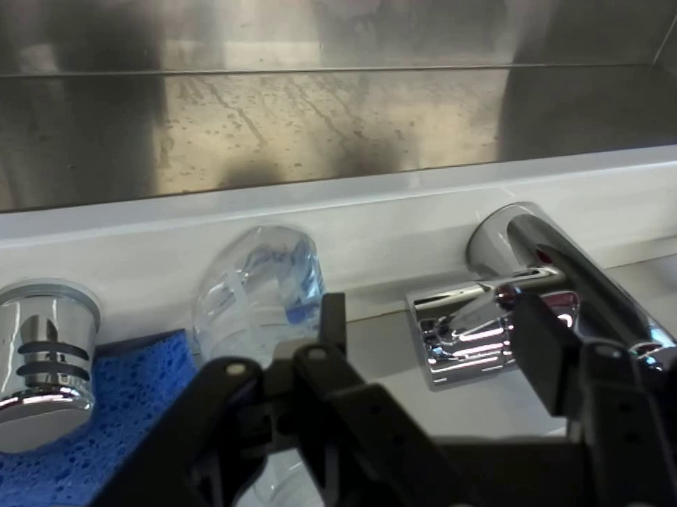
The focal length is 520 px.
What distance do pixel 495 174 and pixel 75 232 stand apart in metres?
0.211

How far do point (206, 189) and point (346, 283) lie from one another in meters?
0.091

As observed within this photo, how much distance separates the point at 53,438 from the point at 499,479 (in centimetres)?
18.5

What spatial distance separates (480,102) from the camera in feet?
1.219

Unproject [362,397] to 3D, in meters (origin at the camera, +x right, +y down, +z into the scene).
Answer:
(0.005, 0.027, 0.098)

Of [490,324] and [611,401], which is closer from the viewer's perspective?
[611,401]

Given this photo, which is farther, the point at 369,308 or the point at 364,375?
the point at 369,308

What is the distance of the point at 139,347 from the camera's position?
257mm

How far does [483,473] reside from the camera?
84mm

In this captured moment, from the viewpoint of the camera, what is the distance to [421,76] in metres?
0.393

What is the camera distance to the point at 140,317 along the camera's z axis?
250 millimetres

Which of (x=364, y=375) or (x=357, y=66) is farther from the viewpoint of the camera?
(x=357, y=66)

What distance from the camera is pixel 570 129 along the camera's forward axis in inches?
14.07

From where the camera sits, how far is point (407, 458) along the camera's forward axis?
8.1cm

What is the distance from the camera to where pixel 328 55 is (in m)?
0.376

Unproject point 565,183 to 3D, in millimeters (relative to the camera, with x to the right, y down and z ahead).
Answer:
(131, -41, 300)

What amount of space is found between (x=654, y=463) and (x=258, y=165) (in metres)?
0.226

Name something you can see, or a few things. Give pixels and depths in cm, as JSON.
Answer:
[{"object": "blue sponge", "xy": [135, 393], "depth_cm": 23.4}]
